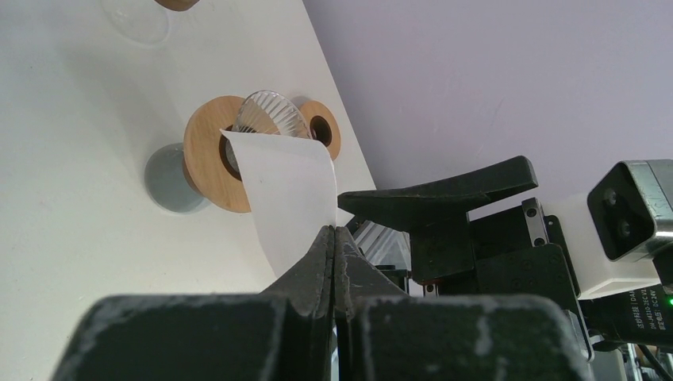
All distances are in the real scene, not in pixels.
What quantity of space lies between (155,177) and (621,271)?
0.441 meters

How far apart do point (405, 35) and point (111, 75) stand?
0.538 m

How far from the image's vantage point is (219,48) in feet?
1.703

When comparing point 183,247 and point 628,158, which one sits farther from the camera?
point 628,158

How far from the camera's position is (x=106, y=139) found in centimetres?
37.5

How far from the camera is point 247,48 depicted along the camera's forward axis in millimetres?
564

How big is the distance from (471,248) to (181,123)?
393mm

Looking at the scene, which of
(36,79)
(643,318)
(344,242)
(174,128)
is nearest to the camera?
(344,242)

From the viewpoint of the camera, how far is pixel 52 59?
348 millimetres

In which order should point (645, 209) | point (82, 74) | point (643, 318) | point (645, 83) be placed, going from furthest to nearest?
point (645, 83) → point (82, 74) → point (643, 318) → point (645, 209)

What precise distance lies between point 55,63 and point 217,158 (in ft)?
0.682

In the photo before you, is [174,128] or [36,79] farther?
[174,128]

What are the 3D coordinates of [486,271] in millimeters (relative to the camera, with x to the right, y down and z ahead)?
(91, 49, 209)

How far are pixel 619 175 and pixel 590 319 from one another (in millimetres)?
113

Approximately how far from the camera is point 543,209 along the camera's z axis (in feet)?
0.702

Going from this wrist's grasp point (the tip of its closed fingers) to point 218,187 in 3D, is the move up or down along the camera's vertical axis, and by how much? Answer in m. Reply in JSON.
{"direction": "up", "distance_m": 0.021}

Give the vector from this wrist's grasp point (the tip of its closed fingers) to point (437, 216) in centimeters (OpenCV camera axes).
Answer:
(7.0, -0.1, 8.6)

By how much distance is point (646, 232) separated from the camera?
15.3 cm

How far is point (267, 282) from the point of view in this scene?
519 mm

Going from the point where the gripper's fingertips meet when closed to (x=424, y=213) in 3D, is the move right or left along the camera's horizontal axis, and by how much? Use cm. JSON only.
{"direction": "right", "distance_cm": 6.0}

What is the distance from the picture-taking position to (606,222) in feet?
0.564

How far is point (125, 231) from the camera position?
0.376 m

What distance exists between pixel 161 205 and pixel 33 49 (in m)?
0.196

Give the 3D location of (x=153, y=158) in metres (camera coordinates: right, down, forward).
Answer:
(-0.225, -0.041, 0.413)

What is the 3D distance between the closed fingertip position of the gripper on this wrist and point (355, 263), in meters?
0.051

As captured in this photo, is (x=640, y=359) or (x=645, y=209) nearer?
(x=645, y=209)

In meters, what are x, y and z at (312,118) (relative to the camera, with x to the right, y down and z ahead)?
(-0.048, -0.135, 0.629)
